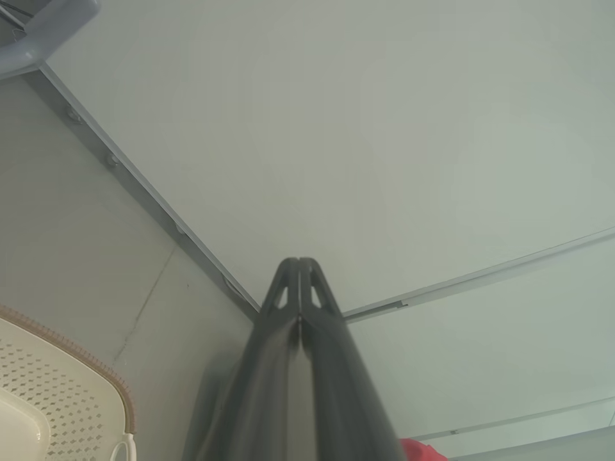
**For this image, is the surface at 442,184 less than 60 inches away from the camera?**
yes

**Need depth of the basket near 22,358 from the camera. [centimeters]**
36.5 centimeters

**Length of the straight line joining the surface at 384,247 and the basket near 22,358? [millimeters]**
734 millimeters

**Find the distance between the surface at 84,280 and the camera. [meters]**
0.553 meters

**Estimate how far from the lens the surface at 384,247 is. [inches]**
33.0 inches

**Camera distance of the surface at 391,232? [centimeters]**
80.2 centimeters

